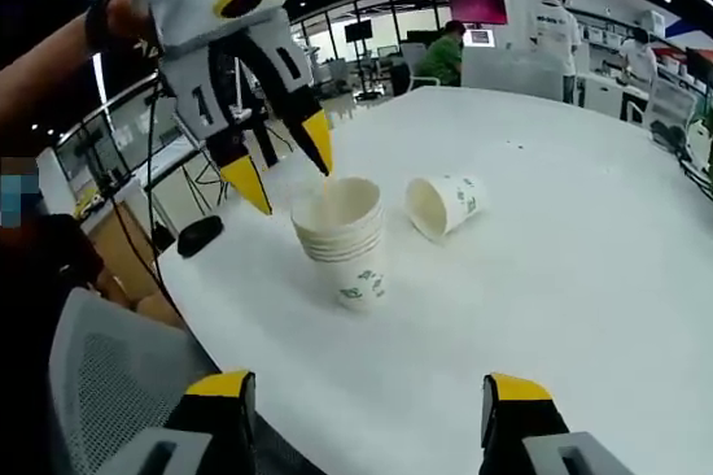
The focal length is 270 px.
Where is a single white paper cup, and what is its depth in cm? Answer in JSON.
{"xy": [444, 203], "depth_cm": 28.8}
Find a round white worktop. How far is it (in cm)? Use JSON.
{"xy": [574, 290], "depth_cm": 22.5}
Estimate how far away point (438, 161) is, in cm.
47.5
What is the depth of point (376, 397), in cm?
19.8
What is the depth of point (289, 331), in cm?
26.1
